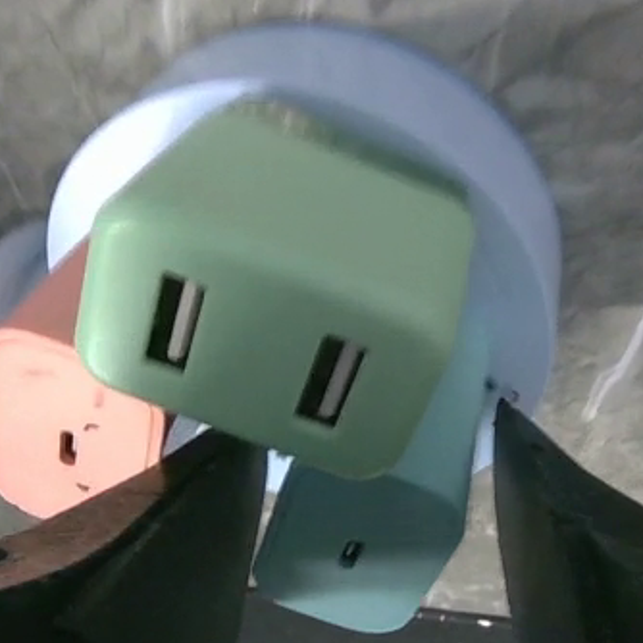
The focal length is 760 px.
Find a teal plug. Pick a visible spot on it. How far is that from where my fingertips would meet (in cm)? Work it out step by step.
Where the fingertips would meet: at (376, 425), depth ≈ 14.9 cm
Teal plug: at (353, 555), depth ≈ 12.4 cm
Forward = object depth − fingertip depth = 12.4 − 14.9 = -2.5 cm
Right of the fingertips ≈ -0.3 cm
Down from the fingertips ≈ 1.8 cm
Straight-line distance = √(forward² + right² + down²) = √((-2.5)² + (-0.3)² + 1.8²) = 3.1 cm
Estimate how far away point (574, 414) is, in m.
0.188
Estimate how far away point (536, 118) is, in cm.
13.9
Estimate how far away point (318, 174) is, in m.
0.104
